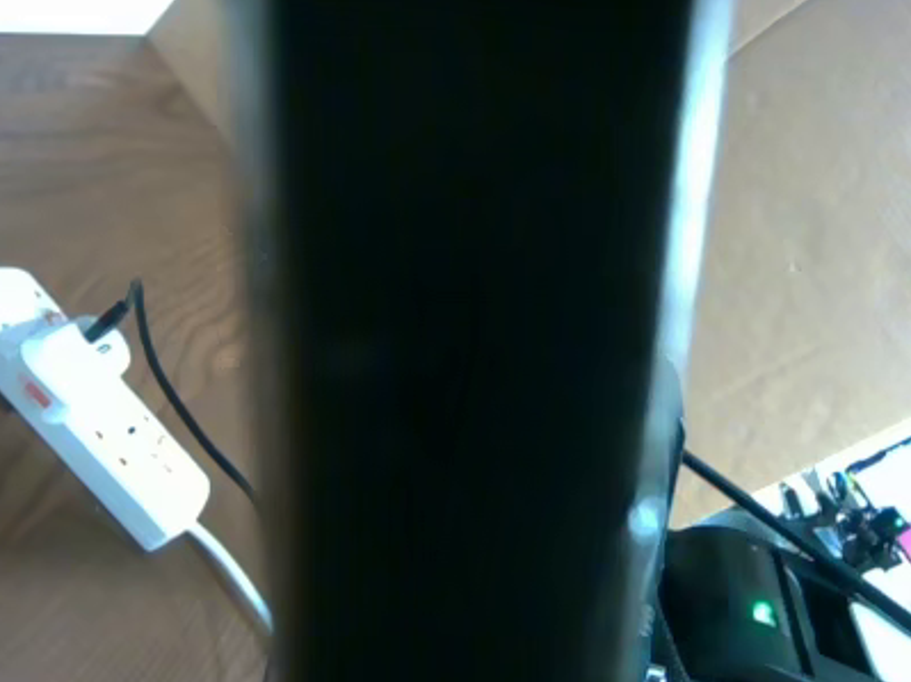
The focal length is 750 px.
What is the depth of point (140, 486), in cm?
46.6
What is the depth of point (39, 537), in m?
0.424
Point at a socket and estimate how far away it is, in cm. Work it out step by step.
Location: (53, 372)
Endpoints: (41, 434), (129, 354)
Size in pixels = √((129 − 41)² + (434 − 354)²) = 119 px
True size ≈ 7.1 cm
Depth = focal length × true size ÷ size in pixels = 750 × 7.1 ÷ 119 = 44.7 cm
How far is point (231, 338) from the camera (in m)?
0.657
